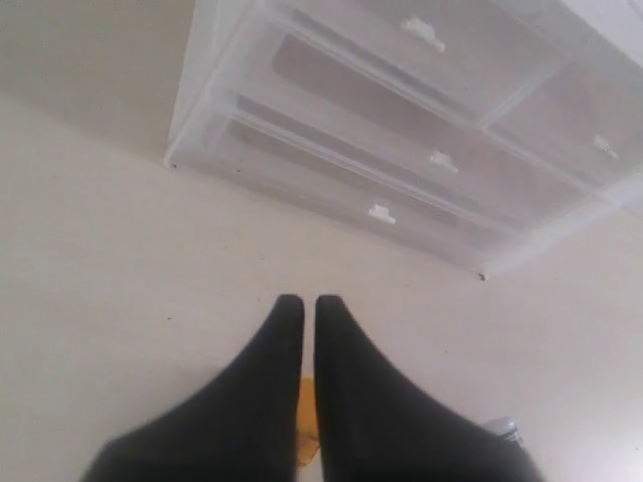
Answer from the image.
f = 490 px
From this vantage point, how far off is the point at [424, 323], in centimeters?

Maybe 43.1 centimeters.

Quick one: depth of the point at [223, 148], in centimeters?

The point at [223, 148] sits about 36.4 centimeters away.

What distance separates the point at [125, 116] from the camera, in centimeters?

Estimated at 37.5 centimeters.

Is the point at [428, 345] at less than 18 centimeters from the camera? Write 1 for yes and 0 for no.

0

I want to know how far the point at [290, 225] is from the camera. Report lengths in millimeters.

408 millimeters.

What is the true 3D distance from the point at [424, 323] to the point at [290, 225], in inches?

Looks like 5.7 inches.

